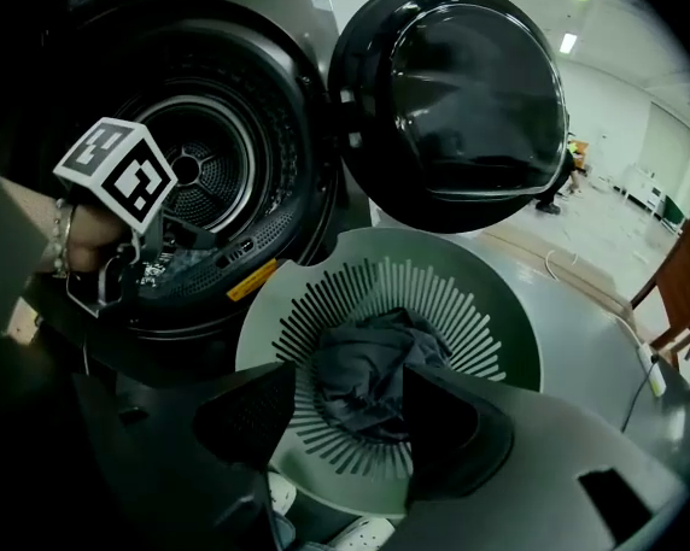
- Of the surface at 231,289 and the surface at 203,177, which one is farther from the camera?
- The surface at 203,177.
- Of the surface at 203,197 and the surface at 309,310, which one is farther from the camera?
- The surface at 203,197.
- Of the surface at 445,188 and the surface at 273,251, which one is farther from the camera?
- The surface at 273,251.
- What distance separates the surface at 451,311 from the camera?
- About 0.287 metres.
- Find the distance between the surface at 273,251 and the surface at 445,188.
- About 0.289 metres.
